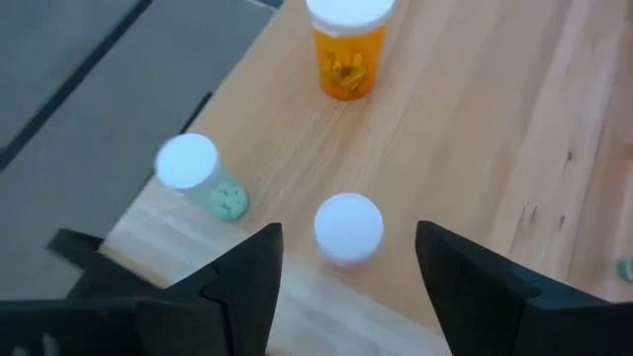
**From the camera's view, which of left or right makes the statement 'the large orange bottle near <349, 49> lies to the ___ of the blue-green bottle near <198, 176>' untrue?
A: left B: right**
A

**Project the centers of the pink bottle near <349, 229> and the blue-green bottle near <198, 176> onto the image's horizontal axis. Which end of the resulting interval, right or left, comes from the pink bottle near <349, 229>?
A: right B: left**
A

